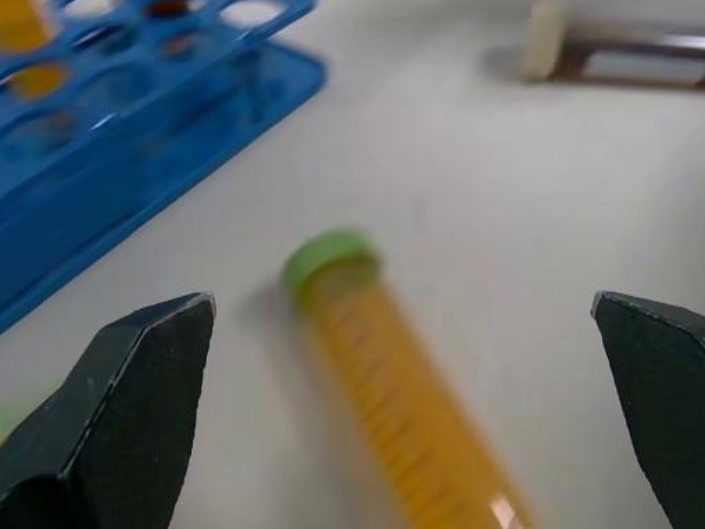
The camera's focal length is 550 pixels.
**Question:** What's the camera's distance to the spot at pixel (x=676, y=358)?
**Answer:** 0.077 metres.

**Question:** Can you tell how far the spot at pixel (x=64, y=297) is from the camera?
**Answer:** 0.205 metres.

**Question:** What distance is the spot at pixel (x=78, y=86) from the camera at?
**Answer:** 0.207 metres.

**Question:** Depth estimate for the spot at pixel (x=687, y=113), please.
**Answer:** 0.257 metres.

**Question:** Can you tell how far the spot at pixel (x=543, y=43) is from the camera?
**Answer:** 0.270 metres.

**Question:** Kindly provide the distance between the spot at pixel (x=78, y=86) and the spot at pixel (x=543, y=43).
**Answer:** 0.213 metres.

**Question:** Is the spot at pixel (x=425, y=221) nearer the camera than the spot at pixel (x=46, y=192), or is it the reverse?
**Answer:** The spot at pixel (x=46, y=192).

